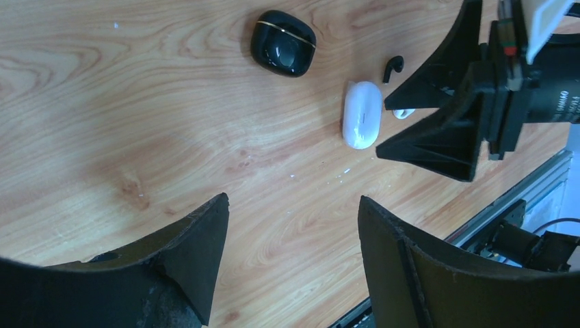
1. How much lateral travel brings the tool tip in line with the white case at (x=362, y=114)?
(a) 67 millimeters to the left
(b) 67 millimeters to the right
(b) 67 millimeters to the right
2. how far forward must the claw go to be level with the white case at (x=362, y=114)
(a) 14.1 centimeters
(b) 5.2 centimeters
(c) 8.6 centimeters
(a) 14.1 centimeters
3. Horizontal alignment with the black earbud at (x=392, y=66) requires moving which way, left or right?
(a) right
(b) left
(a) right
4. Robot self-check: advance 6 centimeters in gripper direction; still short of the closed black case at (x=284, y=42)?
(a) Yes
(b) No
(a) Yes
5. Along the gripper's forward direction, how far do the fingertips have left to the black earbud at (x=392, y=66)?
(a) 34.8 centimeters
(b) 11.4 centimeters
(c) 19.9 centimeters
(c) 19.9 centimeters
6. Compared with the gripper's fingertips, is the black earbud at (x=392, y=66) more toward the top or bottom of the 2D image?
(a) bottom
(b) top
(b) top
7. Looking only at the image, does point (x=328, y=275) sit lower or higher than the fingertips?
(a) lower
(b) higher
(a) lower
